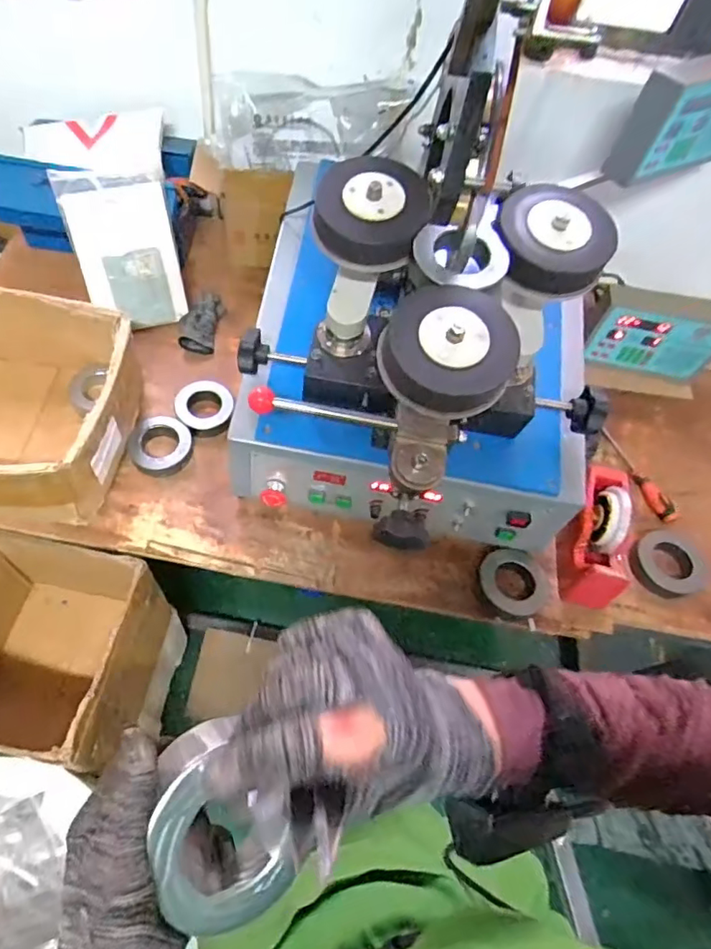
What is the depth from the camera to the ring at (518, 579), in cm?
85.1
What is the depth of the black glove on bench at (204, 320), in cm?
109.2
